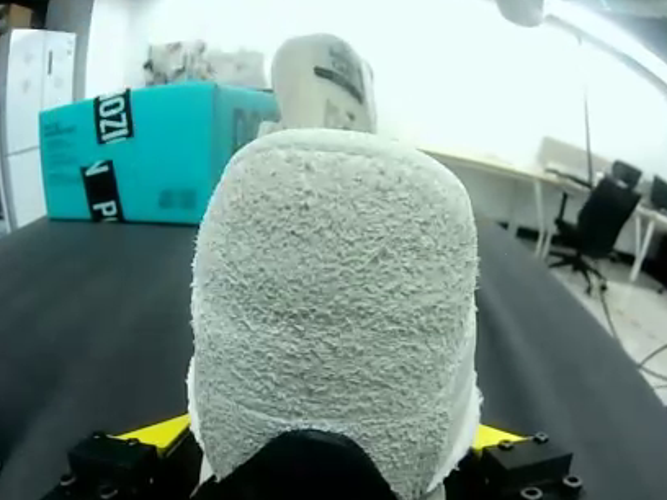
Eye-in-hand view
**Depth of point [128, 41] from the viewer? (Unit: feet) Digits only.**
9.0

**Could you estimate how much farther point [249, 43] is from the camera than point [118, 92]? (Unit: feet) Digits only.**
8.0

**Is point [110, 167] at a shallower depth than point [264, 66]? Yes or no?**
yes

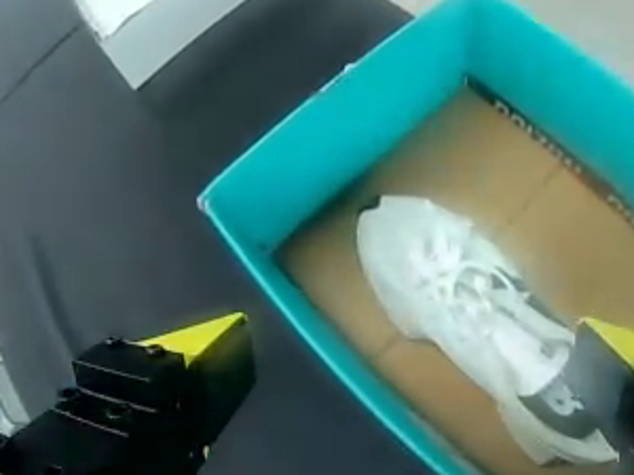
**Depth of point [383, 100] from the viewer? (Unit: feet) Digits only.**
1.2

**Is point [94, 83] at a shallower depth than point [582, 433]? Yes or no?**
no

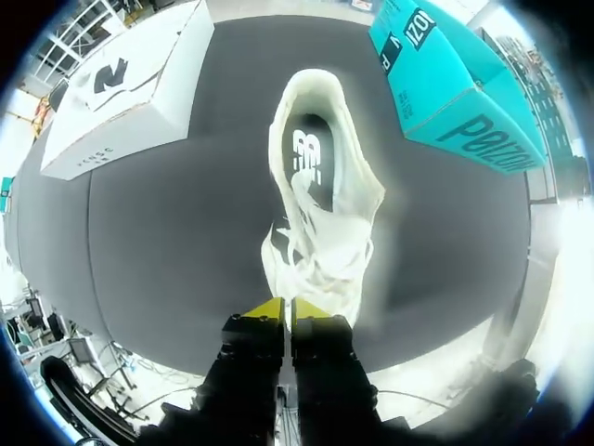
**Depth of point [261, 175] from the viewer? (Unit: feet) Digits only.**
0.8

